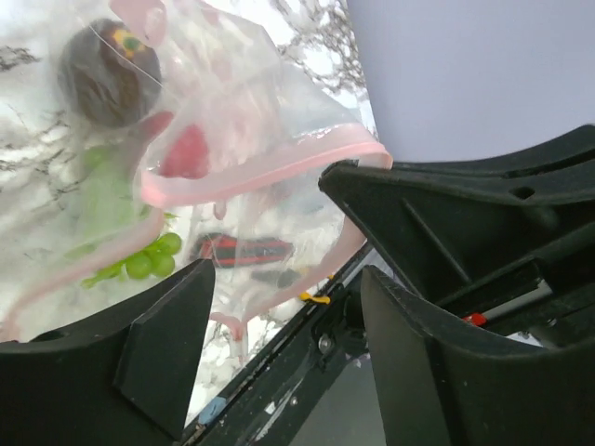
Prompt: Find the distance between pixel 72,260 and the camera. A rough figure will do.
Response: Roughly 31 centimeters.

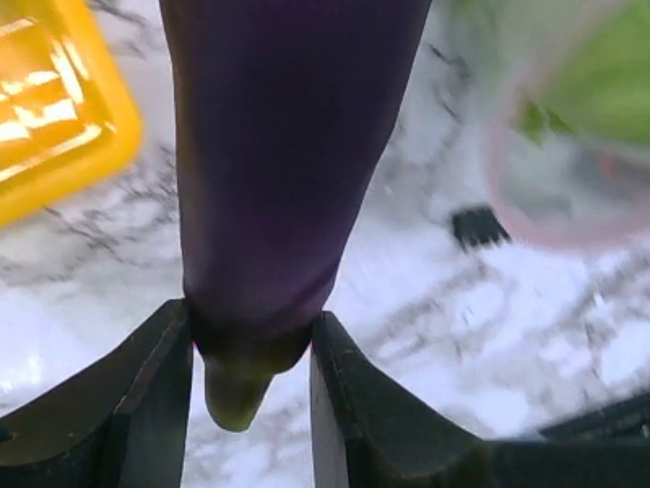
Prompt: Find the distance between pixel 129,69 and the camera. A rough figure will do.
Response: Roughly 30 centimeters.

